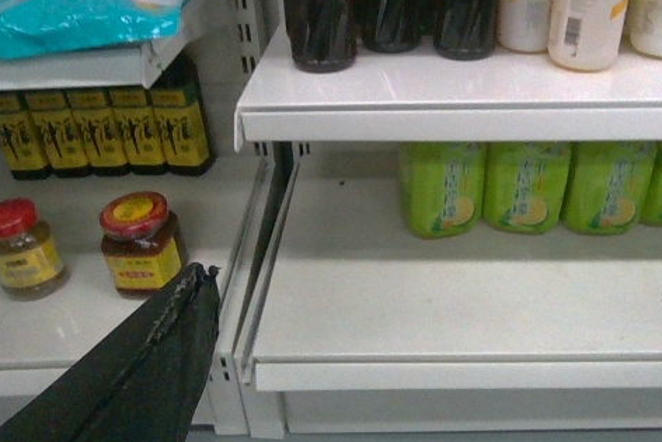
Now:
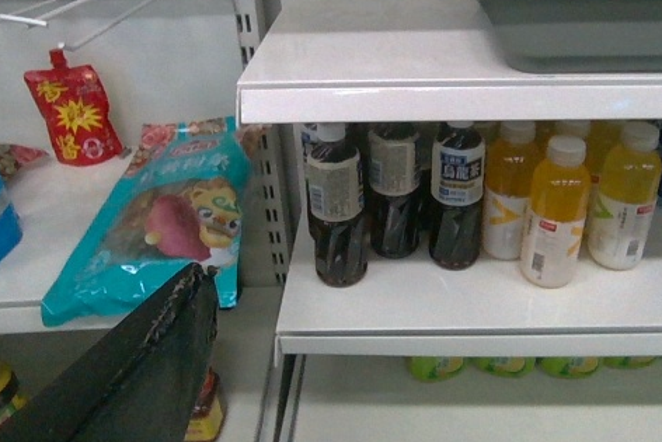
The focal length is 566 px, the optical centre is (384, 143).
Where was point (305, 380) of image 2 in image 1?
[284, 238]
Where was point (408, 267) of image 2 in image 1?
[408, 59]
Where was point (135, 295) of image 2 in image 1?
[46, 28]
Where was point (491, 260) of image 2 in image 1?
[510, 53]
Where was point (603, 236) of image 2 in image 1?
[653, 10]
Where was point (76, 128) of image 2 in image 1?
out of view
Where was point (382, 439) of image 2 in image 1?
[375, 293]
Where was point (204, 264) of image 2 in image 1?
[140, 2]
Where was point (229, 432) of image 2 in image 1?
hidden
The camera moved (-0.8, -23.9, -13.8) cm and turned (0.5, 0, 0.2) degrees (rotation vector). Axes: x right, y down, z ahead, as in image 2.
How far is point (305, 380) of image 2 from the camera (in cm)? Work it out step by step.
Same point in image 1: (284, 238)
Lens distortion: small
Without the rotation = (284, 238) rotated by (-0.5, 0, -0.2) degrees = (284, 243)
Shift in y = 243 - 380 = -137 px
Pixels from centre = 243 - 143 = 100 px
Depth = (focal length * move down - pixels from centre * move ahead) / shift = (566 * (-23.9) - 100 * (-13.8)) / (-137) = (-13527.4 - (-1380)) / (-137) = -12147.4 / (-137) = 88.7 cm
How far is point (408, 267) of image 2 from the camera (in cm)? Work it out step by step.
Same point in image 1: (408, 59)
Lens distortion: small
Without the rotation = (408, 59) rotated by (-0.5, 0, -0.2) degrees = (408, 64)
Shift in y = 64 - 267 = -203 px
Pixels from centre = 64 - 143 = -79 px
Depth = (focal length * move down - pixels from centre * move ahead) / shift = (566 * (-23.9) - (-79) * (-13.8)) / (-203) = (-13527.4 - 1090.2) / (-203) = -14617.6 / (-203) = 72.0 cm
